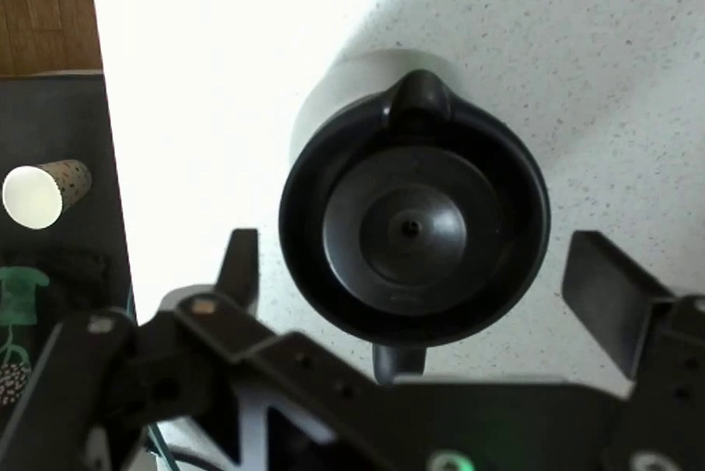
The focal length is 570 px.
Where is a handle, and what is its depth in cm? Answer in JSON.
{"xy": [399, 361], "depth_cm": 31.0}
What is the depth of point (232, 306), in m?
0.12
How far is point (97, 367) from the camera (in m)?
0.10
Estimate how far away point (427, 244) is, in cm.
28.1
